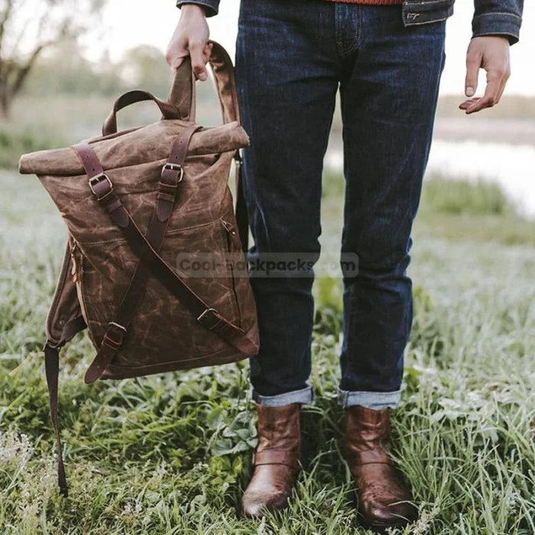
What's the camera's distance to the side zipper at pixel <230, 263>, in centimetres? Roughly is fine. The side zipper at pixel <230, 263> is at a depth of 149 centimetres.
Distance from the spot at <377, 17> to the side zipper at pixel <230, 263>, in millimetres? Measured in 3D, the distance from the side zipper at pixel <230, 263> to the spot at <377, 17> is 440 millimetres.
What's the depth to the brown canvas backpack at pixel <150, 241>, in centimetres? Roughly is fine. The z-distance from the camera to the brown canvas backpack at pixel <150, 241> is 143 centimetres.
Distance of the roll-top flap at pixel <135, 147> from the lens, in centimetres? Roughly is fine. The distance from the camera to the roll-top flap at pixel <135, 147> is 143 centimetres.
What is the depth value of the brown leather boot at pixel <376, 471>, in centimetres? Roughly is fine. Measured from the camera, the brown leather boot at pixel <376, 471> is 160 centimetres away.
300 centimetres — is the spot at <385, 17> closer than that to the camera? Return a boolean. true
